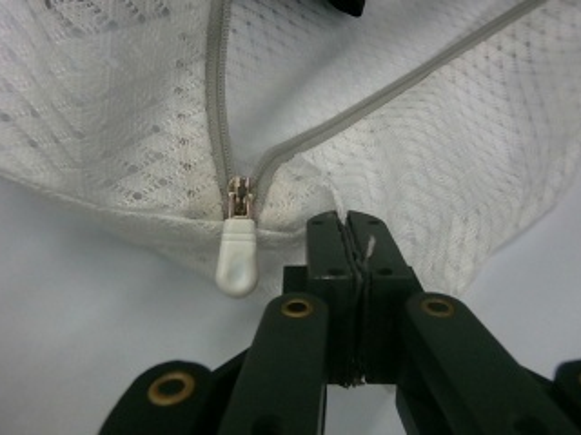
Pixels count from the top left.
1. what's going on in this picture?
a black gripper is holding the edge of a white mesh fabric item next to its partly open zipper, over a pale surface.
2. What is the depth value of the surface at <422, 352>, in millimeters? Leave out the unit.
59
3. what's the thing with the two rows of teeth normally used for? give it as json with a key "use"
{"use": "opening and closing a fabric item"}
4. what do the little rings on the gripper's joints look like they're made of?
they look like brass or a similar gold-coloured metal.
